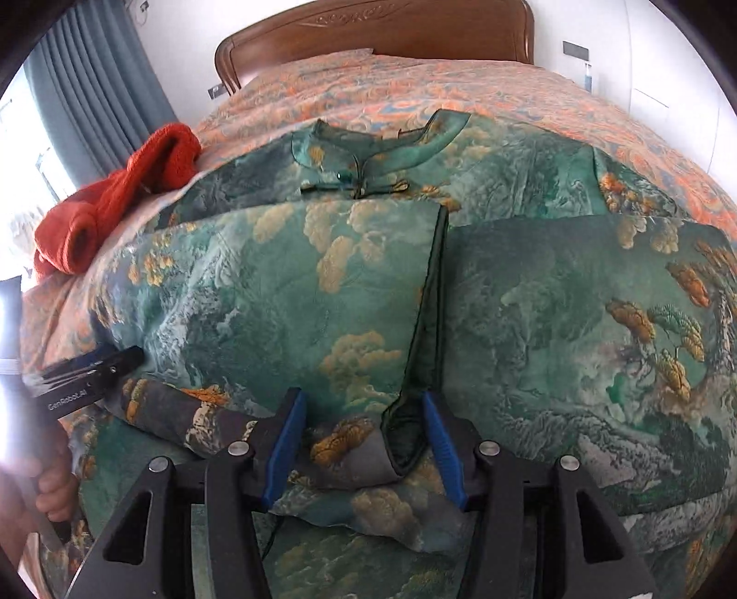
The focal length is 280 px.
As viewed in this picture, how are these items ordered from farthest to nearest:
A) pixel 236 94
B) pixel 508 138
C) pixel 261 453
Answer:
pixel 236 94, pixel 508 138, pixel 261 453

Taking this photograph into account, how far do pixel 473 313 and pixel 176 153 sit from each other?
551mm

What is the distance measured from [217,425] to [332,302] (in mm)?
76

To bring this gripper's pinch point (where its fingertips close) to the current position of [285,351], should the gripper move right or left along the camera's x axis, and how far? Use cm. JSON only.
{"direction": "left", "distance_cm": 3.5}

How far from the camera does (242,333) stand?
0.130 metres

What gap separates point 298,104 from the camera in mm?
473

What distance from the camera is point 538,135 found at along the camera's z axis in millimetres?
149

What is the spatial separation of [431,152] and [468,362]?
157 millimetres

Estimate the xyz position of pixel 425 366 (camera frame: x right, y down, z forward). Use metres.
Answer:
(0.024, 0.019, 0.106)

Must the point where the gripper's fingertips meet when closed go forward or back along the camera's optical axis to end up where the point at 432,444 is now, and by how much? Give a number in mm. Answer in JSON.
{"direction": "back", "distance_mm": 43}

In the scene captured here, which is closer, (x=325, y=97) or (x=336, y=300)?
(x=336, y=300)

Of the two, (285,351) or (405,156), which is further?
(405,156)

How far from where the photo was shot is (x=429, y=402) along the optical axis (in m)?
0.094

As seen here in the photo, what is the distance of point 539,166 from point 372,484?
202 mm

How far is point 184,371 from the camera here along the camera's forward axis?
0.138m

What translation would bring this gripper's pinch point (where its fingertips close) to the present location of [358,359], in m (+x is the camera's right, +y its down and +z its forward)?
(-0.003, -0.020, -0.022)

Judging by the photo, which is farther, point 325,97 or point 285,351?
point 325,97

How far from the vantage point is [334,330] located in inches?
4.45

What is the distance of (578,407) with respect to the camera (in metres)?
0.074

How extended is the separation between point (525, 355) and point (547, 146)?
0.523 feet

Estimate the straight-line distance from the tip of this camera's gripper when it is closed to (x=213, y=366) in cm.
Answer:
8.2

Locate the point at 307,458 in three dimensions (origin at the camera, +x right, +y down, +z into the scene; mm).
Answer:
(-22, 55, 97)

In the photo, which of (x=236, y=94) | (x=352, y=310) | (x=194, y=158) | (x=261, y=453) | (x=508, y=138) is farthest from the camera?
(x=236, y=94)

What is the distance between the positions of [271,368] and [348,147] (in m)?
0.189

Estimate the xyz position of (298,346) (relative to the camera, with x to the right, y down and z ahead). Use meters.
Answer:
(-0.028, 0.013, 0.118)

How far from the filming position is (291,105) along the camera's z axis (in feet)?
1.577

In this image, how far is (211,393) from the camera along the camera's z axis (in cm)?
13.0
